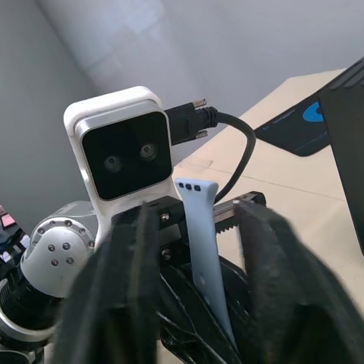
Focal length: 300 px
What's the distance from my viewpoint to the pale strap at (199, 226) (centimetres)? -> Approximately 9.7 centimetres
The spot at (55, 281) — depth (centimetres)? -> Approximately 21.6 centimetres
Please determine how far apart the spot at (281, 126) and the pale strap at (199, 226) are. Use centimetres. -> Approximately 55.5 centimetres
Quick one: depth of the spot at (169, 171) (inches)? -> Approximately 6.2 inches
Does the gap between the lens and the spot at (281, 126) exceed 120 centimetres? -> No
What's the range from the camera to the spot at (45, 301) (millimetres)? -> Approximately 224 millimetres
